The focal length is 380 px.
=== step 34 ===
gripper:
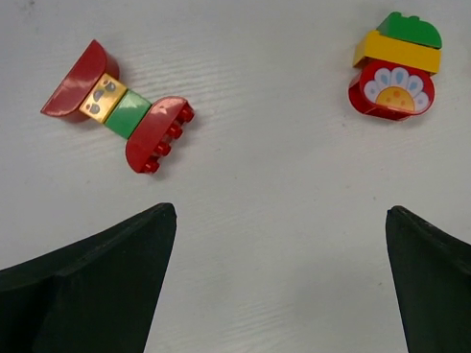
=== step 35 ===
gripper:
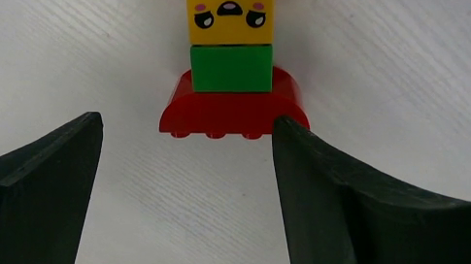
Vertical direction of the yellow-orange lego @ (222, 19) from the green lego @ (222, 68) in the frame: up
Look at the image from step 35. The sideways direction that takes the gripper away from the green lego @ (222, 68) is left.
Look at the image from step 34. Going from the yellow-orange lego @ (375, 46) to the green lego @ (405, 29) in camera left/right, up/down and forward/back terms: 25 millimeters to the right, 15 millimeters up and 4 millimeters forward.
